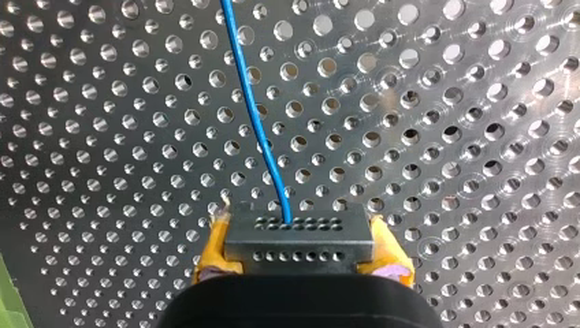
### what is the distance from camera to the surface at (58, 248) minus the distance to the dark connector at pixel (298, 237)
Answer in inches.
~7.4 inches

### what is the distance from camera to the surface at (114, 256) minus the distance to the surface at (394, 151)
Answer in inches.
~2.7 inches

### what is the distance from camera to the surface at (177, 211) minus the distance to the surface at (219, 22)
Answer in inches.
~2.2 inches

### How far off is the surface at (283, 118) from whoever took this picture (inches)?
~8.9 inches

### How far is the surface at (375, 74) from where the picture was taken (inches)?
~8.2 inches

### Quick check: how far is the dark connector at pixel (298, 237) from the surface at (219, 22) (inches)?
~5.5 inches

